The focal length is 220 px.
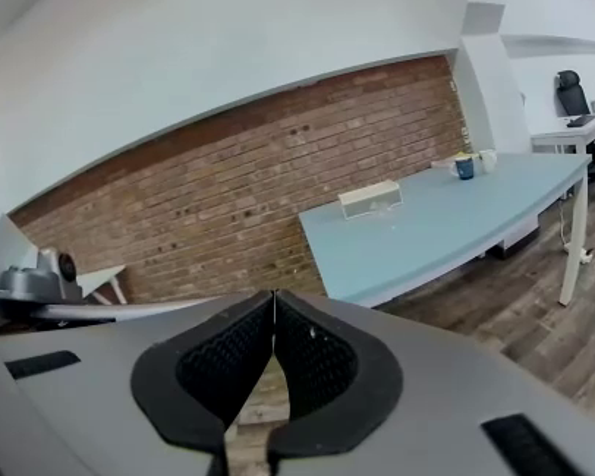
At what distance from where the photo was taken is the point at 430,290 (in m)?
1.384

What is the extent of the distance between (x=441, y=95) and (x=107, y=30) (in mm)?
2094

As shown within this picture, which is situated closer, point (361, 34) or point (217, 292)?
point (361, 34)

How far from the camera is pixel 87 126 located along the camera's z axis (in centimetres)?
82.4

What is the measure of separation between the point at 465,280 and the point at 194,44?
2.111 meters

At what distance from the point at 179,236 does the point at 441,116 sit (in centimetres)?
175.1

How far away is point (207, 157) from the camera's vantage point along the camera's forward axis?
1.078m

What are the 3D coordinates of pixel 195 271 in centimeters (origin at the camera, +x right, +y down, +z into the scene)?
(-61.2, 22.5, 128.9)

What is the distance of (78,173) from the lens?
3.158 ft

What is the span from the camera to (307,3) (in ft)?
2.400

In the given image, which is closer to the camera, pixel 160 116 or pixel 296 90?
pixel 160 116

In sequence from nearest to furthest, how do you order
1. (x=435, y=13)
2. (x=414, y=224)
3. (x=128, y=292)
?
(x=414, y=224) → (x=435, y=13) → (x=128, y=292)

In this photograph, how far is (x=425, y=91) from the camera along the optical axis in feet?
3.458

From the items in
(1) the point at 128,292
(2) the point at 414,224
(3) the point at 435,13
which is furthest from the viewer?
(1) the point at 128,292

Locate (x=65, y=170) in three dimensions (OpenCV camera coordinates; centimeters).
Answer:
(-143.0, -33.0, 89.4)

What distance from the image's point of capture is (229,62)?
80.9cm

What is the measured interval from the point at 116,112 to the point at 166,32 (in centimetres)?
51.8

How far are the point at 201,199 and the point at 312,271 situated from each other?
76.8 cm

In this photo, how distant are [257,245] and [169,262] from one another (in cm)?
57.2

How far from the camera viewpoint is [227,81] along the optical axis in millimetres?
843

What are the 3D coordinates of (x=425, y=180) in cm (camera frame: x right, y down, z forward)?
(64.0, -25.5, 100.7)

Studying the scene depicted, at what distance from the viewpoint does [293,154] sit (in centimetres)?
111.6
